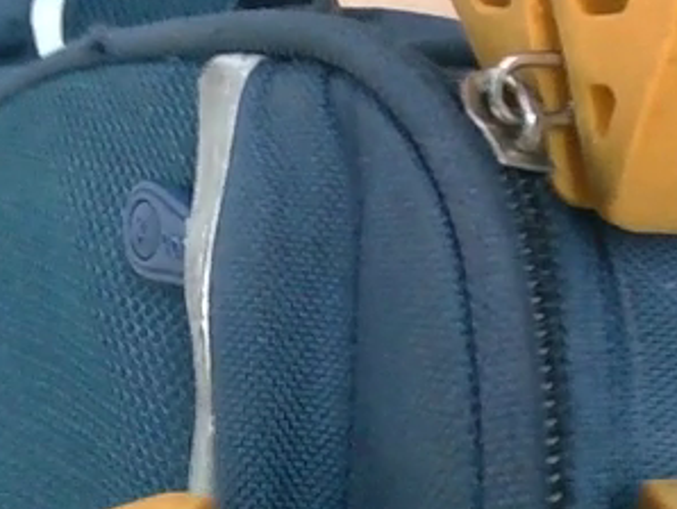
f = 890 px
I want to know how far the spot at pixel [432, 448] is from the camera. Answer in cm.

I'd estimate 8.8 cm.

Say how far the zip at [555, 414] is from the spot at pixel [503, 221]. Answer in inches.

About 0.8 in, straight-line.

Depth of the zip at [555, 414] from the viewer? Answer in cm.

I'd say 8.6 cm.

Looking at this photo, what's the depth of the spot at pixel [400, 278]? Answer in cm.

9.5 cm.

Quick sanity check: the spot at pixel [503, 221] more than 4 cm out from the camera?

yes

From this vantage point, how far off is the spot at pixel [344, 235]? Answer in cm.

About 10.2 cm from the camera.

